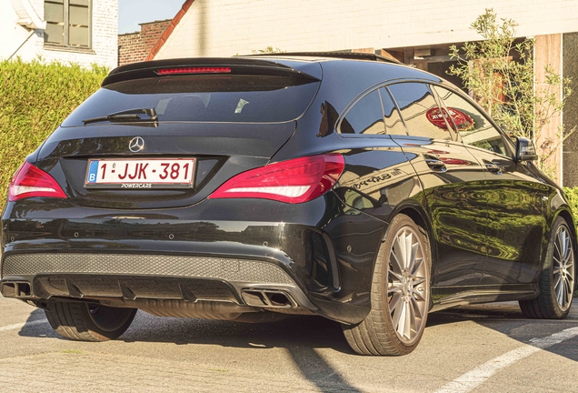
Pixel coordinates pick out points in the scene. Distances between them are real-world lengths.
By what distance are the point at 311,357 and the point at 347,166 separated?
3.93 ft

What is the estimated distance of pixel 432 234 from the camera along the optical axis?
20.2 ft

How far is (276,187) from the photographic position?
5.12m

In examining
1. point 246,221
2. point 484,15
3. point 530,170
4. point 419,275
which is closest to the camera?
point 246,221

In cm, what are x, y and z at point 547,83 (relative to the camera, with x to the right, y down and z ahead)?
(416, -182, 1669)

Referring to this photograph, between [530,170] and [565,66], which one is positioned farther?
[565,66]

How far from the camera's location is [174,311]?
18.4 feet

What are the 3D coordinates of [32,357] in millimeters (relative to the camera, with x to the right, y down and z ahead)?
(-1439, 904, 5816)

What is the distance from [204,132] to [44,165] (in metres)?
0.97

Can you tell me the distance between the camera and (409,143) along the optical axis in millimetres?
6133

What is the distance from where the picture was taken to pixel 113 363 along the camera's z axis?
5664 mm

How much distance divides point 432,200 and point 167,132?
1.69m

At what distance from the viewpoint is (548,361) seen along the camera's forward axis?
5820 millimetres

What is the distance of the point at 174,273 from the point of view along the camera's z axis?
5.18 metres

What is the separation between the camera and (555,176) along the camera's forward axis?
1725cm

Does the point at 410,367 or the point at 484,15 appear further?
the point at 484,15

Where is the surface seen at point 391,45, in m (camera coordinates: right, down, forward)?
(1.92, -2.84, 19.48)

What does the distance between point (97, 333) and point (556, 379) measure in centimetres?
284

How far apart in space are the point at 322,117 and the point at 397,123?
916 mm

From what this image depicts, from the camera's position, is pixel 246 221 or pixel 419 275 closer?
pixel 246 221

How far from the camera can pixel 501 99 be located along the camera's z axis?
17.5 meters

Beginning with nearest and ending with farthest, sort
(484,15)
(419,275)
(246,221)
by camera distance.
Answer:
1. (246,221)
2. (419,275)
3. (484,15)

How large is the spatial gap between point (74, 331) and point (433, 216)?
231cm
